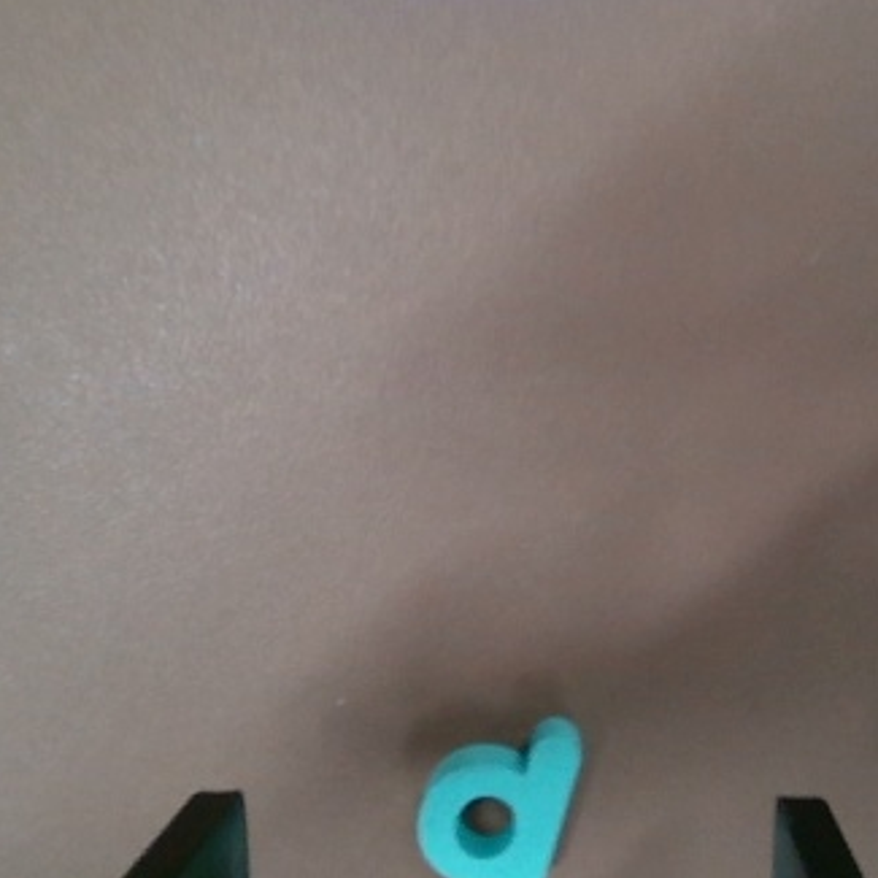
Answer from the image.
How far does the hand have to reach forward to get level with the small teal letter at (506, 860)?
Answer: Approximately 1.8 centimetres.
